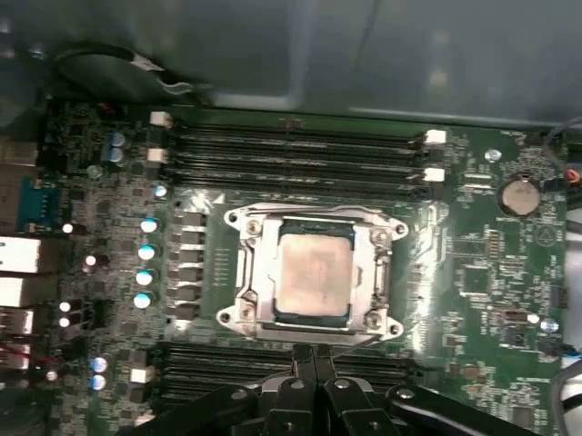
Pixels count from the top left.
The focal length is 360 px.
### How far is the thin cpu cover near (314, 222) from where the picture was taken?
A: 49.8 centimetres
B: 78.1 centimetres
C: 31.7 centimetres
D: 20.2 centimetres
D

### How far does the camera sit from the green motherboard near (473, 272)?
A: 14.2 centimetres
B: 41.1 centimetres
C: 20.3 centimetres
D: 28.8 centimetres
C

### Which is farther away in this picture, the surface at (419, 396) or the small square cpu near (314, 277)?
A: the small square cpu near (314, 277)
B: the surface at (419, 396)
A

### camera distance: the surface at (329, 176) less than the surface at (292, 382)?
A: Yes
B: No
B

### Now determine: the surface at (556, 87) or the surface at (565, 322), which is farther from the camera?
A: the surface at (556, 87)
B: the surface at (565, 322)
B

